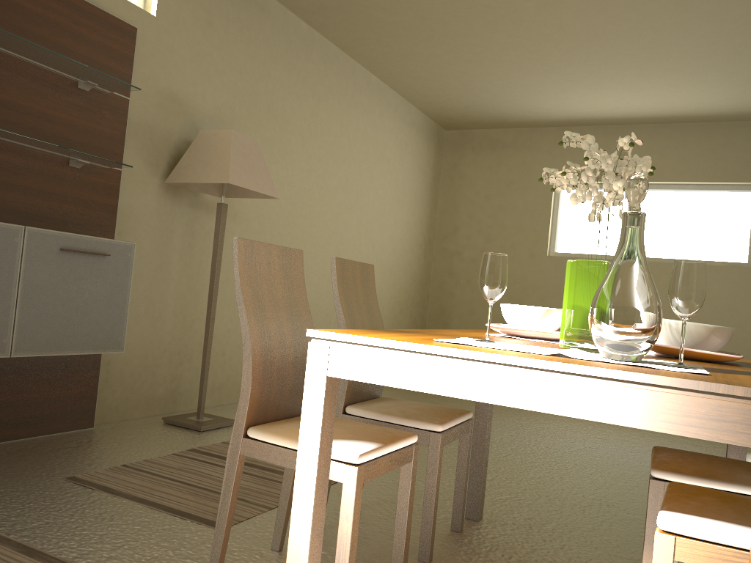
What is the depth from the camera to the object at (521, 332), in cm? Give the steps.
Opposite edges: (490, 328), (560, 334)
Physical size across the line of sight ≈ 24.2 cm
Size in the image = √((560 − 490)² + (334 − 328)²) = 70 px
Focal length ≈ 650 px
Distance from the camera = focal length × physical size ÷ size in the image = 650 × 24.2 ÷ 70 = 224.7 cm
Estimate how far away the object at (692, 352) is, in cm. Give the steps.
Opposite edges: (652, 347), (738, 360)
Physical size across the line of sight ≈ 26.2 cm
Size in the image = √((738 − 652)² + (360 − 347)²) = 87 px
Distance from the camera = focal length × physical size ÷ size in the image = 650 × 26.2 ÷ 87 = 195.7 cm
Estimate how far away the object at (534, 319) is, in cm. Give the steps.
Opposite edges: (502, 314), (561, 320)
Physical size across the line of sight ≈ 20.5 cm
Size in the image = √((561 − 502)² + (320 − 314)²) = 59 px
Distance from the camera = focal length × physical size ÷ size in the image = 650 × 20.5 ÷ 59 = 225.8 cm
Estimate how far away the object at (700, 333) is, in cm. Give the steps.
Opposite edges: (660, 331), (730, 338)
Physical size across the line of sight ≈ 21.1 cm
Size in the image = √((730 − 660)² + (338 − 331)²) = 70 px
Distance from the camera = focal length × physical size ÷ size in the image = 650 × 21.1 ÷ 70 = 195.9 cm
